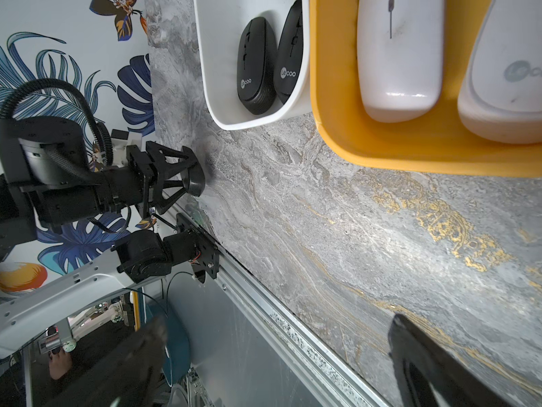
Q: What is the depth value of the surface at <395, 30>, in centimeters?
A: 14.3
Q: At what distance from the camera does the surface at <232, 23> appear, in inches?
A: 11.3
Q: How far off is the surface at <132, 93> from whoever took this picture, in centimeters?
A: 61.9
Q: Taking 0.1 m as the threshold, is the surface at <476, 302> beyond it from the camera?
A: yes
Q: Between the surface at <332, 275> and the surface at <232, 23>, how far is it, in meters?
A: 0.315
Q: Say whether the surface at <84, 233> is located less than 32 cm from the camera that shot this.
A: no
